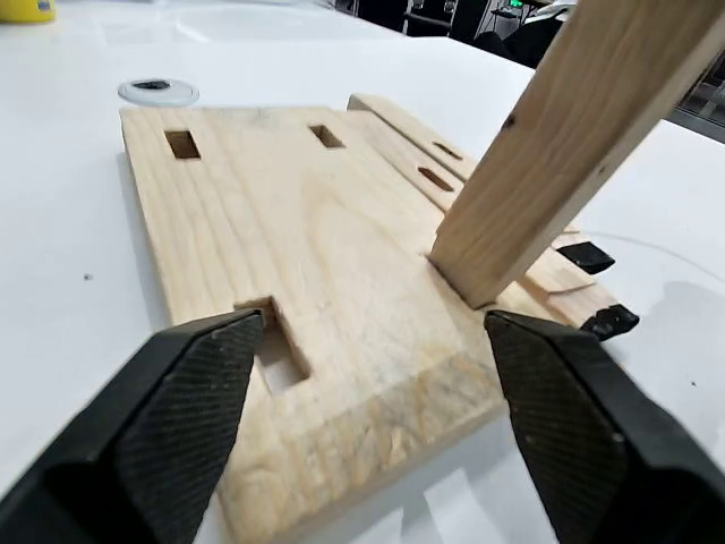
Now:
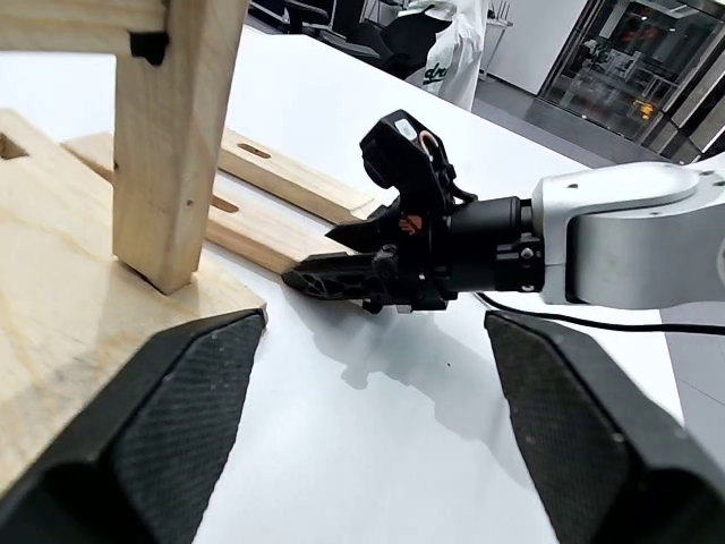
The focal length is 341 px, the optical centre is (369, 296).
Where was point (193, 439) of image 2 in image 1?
on the gripper
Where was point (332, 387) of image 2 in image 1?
hidden
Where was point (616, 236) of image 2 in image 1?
out of view
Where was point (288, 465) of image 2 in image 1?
hidden
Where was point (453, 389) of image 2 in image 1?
[706, 412]
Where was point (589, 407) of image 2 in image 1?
on the gripper
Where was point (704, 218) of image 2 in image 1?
out of view
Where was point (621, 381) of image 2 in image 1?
on the gripper
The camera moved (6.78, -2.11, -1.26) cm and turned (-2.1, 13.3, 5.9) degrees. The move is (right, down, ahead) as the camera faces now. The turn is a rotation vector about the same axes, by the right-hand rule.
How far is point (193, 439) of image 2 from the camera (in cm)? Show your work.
Match in image 1: it moves with the camera, so can't triangulate
Estimated depth ≈ 6.4 cm
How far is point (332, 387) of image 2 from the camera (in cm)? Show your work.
Match in image 1: hidden, so can't triangulate
Estimated depth ≈ 17.8 cm
